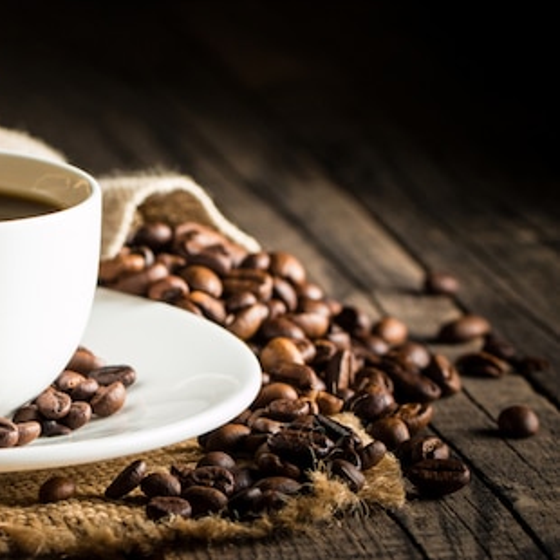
- What's the distance from my viewpoint to the white saucer (centimetres)? A rough figure will do.
= 56
- Calculate the distance from the white saucer located at x=118, y=331 to the coffee bean on table located at x=438, y=476. (in centimetres) A rough figure will do.
= 8
